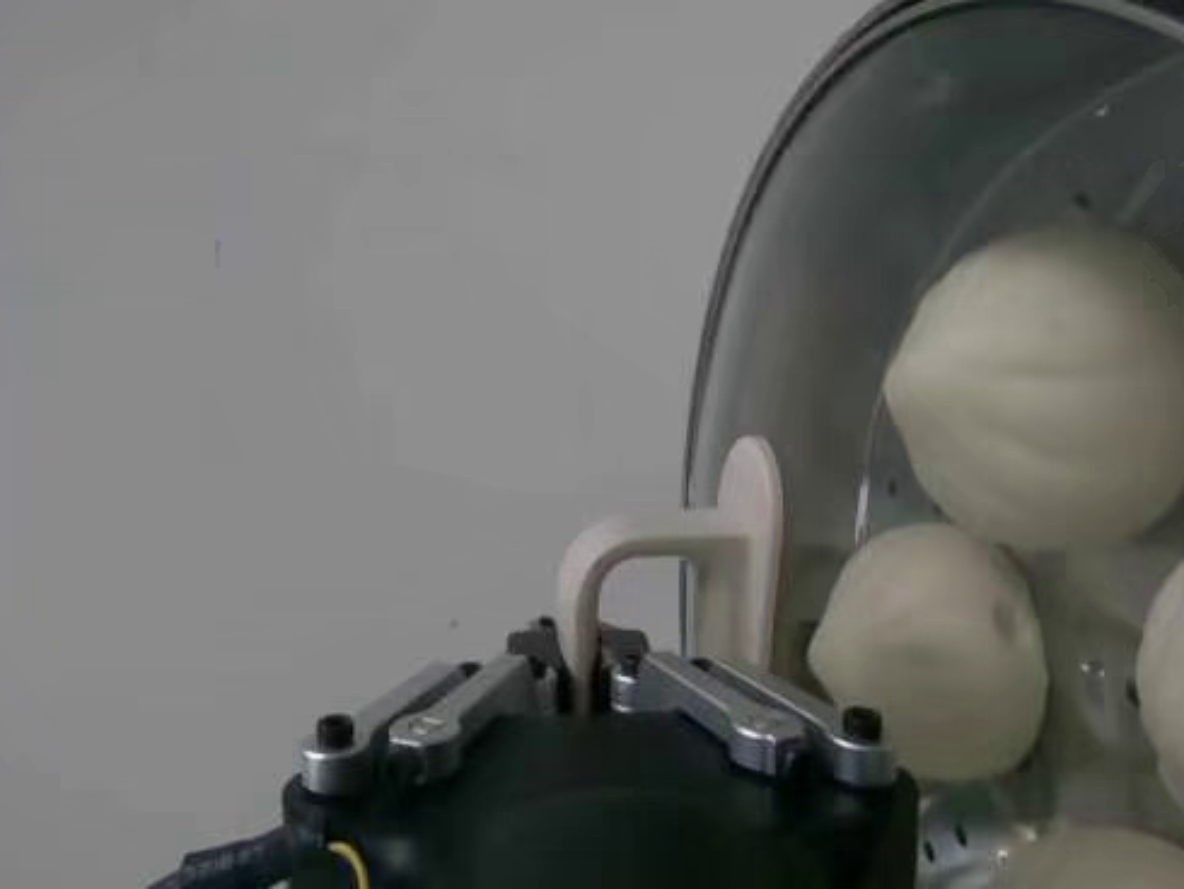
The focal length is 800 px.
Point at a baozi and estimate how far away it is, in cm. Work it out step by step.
Location: (1054, 382)
Edge pixels: (981, 540), (1131, 240)
Size in pixels = √((1131 − 981)² + (540 − 240)²) = 335 px
Actual size ≈ 7.8 cm
Distance from the camera = focal length × actual size / size in pixels = 800 × 7.8 / 335 = 18.6 cm
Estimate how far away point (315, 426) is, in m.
0.47
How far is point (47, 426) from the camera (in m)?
0.47
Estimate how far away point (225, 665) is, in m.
0.49
